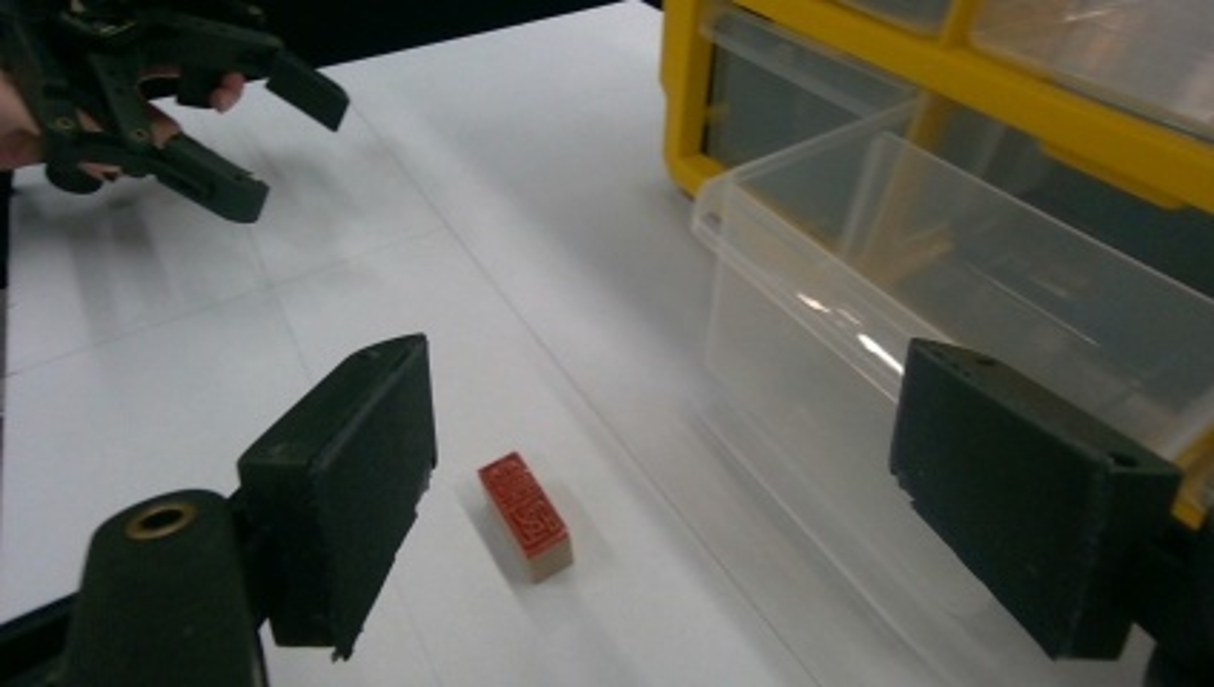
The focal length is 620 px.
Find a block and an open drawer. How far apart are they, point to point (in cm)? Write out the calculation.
Block: pixel (525, 516), depth ~ 19.2 cm
Open drawer: pixel (946, 270), depth ~ 20.2 cm
Gap in the image plane ~ 15.6 cm
Depth gap = 20.2 - 19.2 = 1.0 cm
Distance = sqrt(gap in the image plane**2 + depth gap**2) = sqrt(15.6**2 + 1.0**2) = 15.6 cm
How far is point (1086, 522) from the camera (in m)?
0.065
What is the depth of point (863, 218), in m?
0.222
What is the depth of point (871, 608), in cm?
19.8
